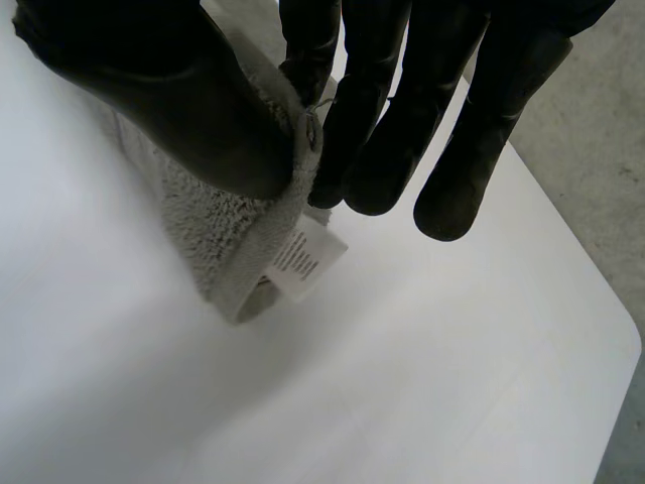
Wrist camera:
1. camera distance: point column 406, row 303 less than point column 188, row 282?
no
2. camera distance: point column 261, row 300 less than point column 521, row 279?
yes
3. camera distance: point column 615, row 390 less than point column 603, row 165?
yes
